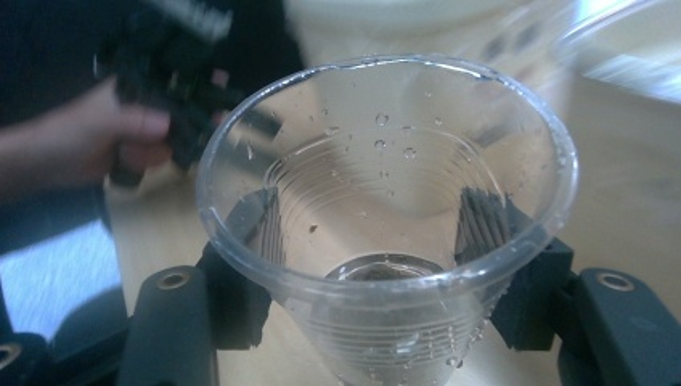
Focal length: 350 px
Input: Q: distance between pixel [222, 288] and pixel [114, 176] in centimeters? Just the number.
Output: 27.6
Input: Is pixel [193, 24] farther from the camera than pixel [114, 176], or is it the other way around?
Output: pixel [114, 176]
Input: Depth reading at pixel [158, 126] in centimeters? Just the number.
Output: 24.8
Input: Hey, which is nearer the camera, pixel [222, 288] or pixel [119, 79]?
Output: pixel [222, 288]
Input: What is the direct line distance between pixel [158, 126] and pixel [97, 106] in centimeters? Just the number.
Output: 4.8
